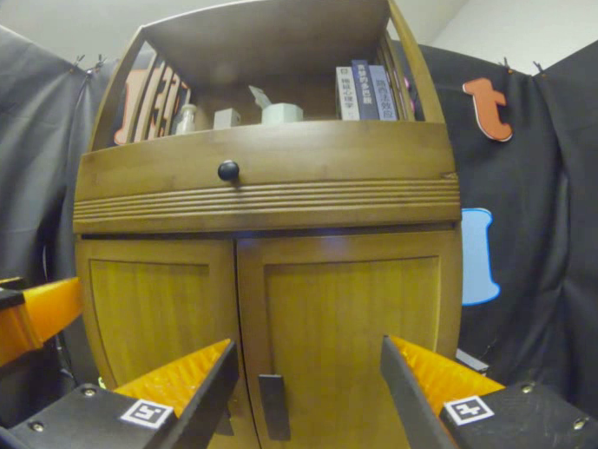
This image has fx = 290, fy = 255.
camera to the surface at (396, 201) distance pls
30.0 cm
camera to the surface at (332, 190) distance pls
30.7 cm
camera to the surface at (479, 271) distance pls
68.2 cm
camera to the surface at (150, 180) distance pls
32.8 cm
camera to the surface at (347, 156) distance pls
31.3 cm
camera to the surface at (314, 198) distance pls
30.7 cm
